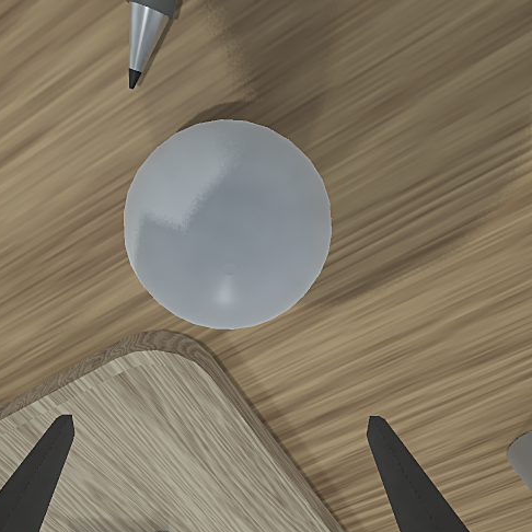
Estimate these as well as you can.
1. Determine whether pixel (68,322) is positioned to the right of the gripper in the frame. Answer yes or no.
No.
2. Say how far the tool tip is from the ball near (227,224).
48 millimeters.
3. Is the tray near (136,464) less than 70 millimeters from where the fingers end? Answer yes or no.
No.
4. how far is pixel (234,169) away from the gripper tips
63 millimeters.
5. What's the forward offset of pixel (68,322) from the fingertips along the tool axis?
96 millimeters.
